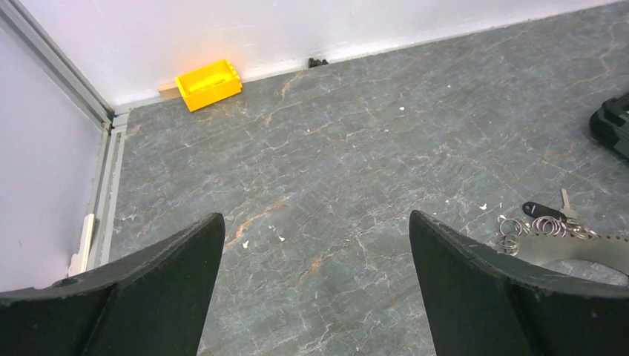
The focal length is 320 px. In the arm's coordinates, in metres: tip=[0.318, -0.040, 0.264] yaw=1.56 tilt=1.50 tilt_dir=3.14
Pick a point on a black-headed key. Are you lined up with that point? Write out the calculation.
Black-headed key: at (534, 209)
Going straight down, the gripper lands at: (339, 326)
Offset right in the image ≈ 0.258 m
Offset up in the image ≈ 0.131 m
Image right, in the arm's axes = (cos(yaw), sin(yaw)) = (cos(1.56), sin(1.56)) = (0.011, 1.000)
Image up, in the arm's axes = (-sin(yaw), cos(yaw)) = (-1.000, 0.011)
Move = offset right × image right + offset up × image up = 0.258 × (0.011, 1.000) + 0.131 × (-1.000, 0.011) = (-0.128, 0.259) m
Target = tip + move = (0.318, -0.040) + (-0.128, 0.259) = (0.190, 0.219) m
Distance to move = √((-0.128)² + 0.259²) = 0.289 m
Lined up (within 0.02 m)? 0.289 ≥ 0.02, so no
